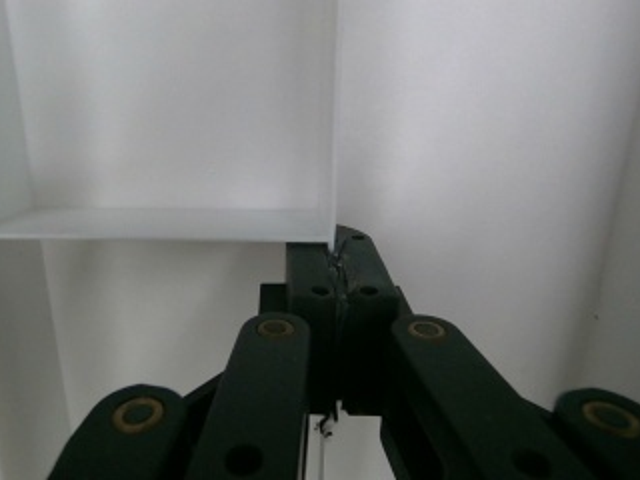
the spot at (427, 183) camera depth (mm) = 174
point-to-point distance the spot at (381, 199)–the spot at (557, 217) (mm) = 71
closer one (the spot at (241, 355), the spot at (557, 217)) = spot at (241, 355)
